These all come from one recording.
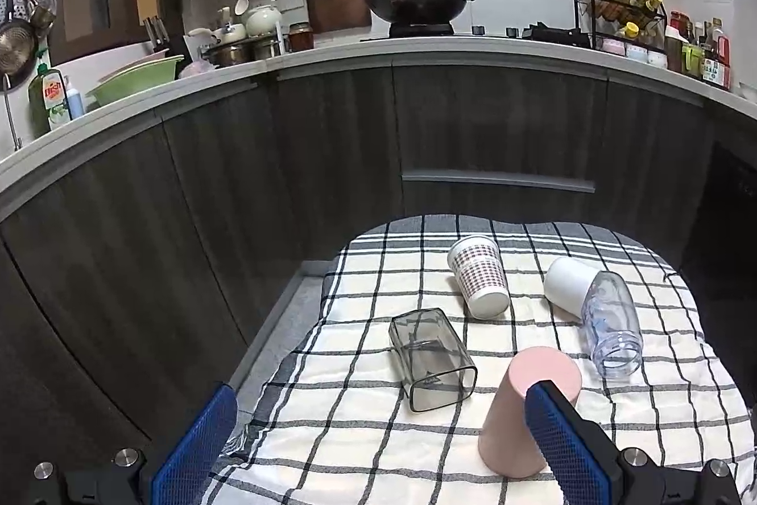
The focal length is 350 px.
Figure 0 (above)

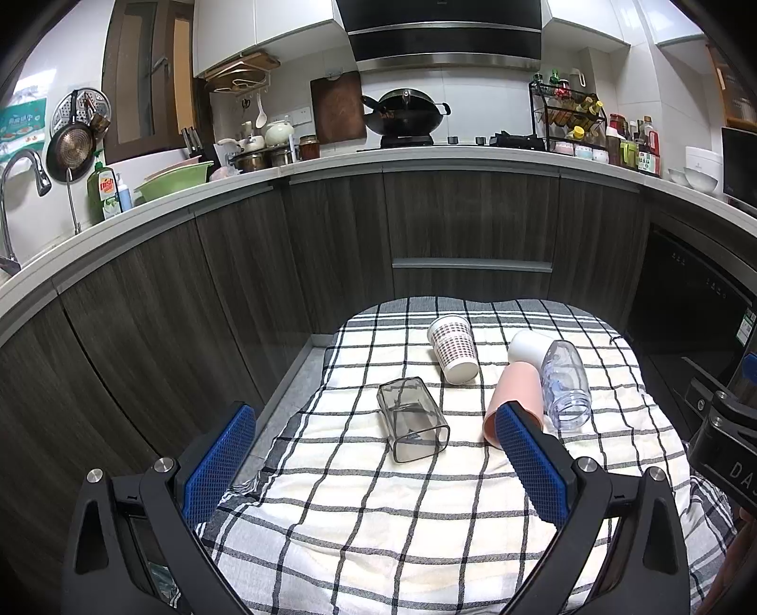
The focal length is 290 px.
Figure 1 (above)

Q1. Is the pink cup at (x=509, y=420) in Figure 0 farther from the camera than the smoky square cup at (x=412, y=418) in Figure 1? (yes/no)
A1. No.

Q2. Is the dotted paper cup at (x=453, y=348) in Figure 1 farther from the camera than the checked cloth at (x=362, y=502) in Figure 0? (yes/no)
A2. Yes.

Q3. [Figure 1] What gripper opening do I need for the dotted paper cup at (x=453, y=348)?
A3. 6.2cm.

